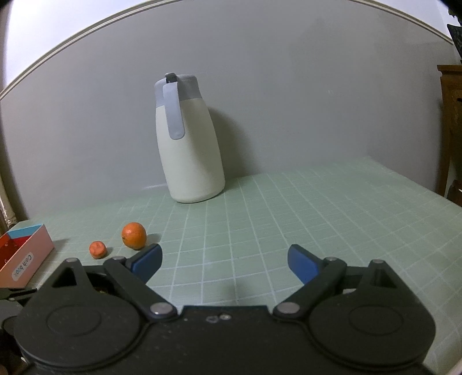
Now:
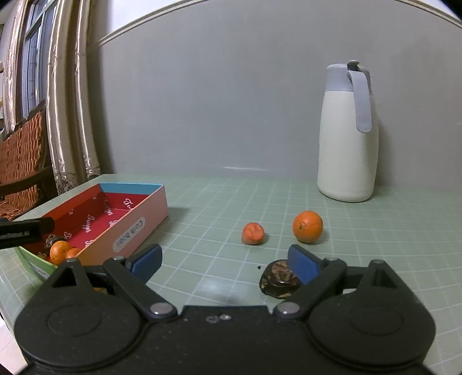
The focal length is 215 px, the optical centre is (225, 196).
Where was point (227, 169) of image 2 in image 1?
[105, 195]
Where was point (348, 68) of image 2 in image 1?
[167, 81]
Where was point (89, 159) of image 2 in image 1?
[5, 210]
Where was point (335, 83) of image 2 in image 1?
[159, 98]
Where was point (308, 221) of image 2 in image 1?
[130, 231]
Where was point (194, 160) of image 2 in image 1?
[80, 194]
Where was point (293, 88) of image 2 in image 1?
[141, 110]
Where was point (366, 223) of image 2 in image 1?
[202, 220]
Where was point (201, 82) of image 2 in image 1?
[71, 123]
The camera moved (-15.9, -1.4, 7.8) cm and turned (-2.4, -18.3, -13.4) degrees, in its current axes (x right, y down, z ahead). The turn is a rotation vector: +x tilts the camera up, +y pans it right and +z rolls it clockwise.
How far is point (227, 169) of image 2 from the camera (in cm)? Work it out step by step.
Same point in image 1: (105, 195)
Lens distortion: too large to triangulate
Depth by eye ≈ 59.0 cm
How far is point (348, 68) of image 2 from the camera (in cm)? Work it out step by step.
Same point in image 1: (167, 81)
Lens distortion: too large to triangulate
Depth by eye ≈ 28.4 cm
